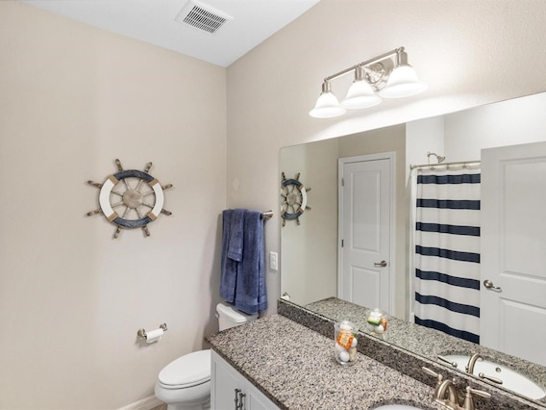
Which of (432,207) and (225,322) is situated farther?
(225,322)

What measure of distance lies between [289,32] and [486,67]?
3.83 ft

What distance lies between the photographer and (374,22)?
1321 mm

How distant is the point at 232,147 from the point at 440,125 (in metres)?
1.58

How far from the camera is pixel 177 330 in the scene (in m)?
2.21

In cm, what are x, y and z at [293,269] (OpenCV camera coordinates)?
(13, 40, 180)

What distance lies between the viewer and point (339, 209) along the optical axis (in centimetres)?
153

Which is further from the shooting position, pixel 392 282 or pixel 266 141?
pixel 266 141

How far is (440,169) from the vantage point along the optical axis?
1.12 meters

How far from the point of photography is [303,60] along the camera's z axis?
1.69 metres

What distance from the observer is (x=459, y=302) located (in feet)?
3.54

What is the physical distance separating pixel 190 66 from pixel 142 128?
0.61 metres

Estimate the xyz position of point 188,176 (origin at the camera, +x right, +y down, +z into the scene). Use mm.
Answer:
(-630, -214, 2256)

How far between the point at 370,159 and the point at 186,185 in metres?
1.41

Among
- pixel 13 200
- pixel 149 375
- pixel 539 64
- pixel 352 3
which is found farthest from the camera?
pixel 149 375

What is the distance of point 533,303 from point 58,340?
233cm

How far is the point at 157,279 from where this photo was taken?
2121mm

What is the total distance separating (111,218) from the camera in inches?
76.0

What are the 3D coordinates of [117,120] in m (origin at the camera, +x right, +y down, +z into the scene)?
(-1.01, -0.55, 1.97)

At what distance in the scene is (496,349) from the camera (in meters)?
0.97

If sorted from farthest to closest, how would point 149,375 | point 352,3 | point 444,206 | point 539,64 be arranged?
1. point 149,375
2. point 352,3
3. point 444,206
4. point 539,64

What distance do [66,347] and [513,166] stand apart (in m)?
2.43

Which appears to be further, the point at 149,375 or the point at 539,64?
the point at 149,375
